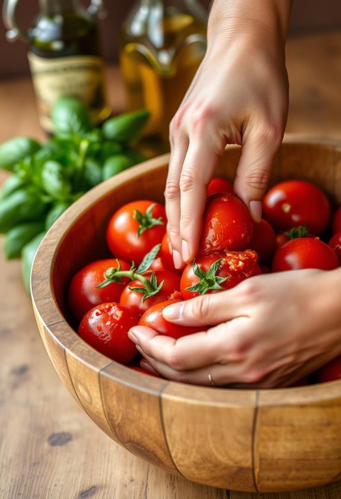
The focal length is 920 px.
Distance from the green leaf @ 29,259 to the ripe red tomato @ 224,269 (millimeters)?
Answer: 239
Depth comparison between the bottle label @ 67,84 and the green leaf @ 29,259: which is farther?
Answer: bottle label
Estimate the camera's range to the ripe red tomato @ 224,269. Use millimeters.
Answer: 584
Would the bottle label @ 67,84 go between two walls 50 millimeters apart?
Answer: No
